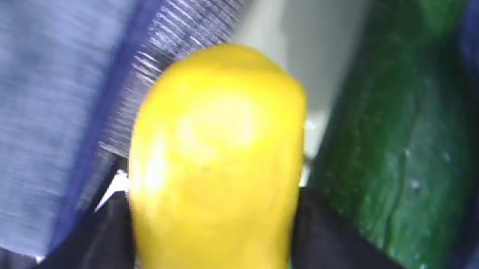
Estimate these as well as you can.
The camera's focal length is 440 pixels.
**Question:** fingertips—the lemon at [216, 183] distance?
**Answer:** 2 cm

